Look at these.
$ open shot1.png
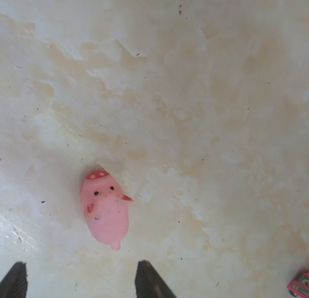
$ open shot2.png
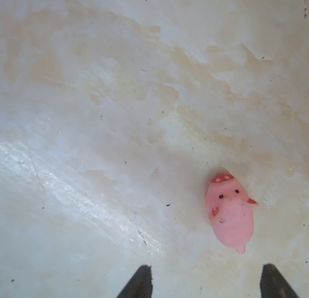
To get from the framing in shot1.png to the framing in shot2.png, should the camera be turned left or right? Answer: left
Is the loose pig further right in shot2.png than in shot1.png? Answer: yes
